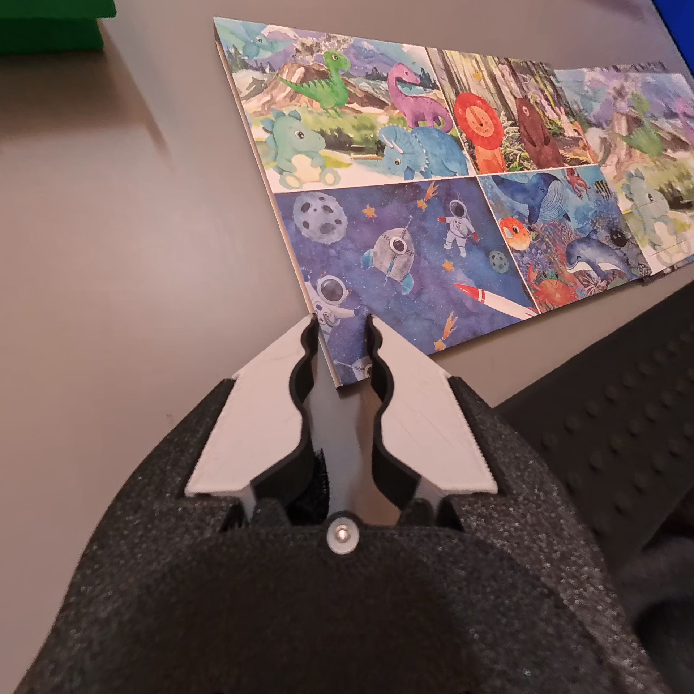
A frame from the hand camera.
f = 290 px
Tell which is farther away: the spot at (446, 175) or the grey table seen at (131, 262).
The spot at (446, 175) is more distant.
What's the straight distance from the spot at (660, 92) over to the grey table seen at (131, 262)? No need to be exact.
It comes to 61 cm.
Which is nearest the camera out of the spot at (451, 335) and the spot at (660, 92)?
The spot at (451, 335), by the look of it.
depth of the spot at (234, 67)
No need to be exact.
17 cm, roughly.
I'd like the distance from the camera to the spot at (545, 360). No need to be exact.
Its depth is about 20 cm.
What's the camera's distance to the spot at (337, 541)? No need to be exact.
Roughly 5 cm from the viewpoint.
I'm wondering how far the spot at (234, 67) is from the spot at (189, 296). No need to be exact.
It comes to 15 cm.
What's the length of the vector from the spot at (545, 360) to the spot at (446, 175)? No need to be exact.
It's about 15 cm.
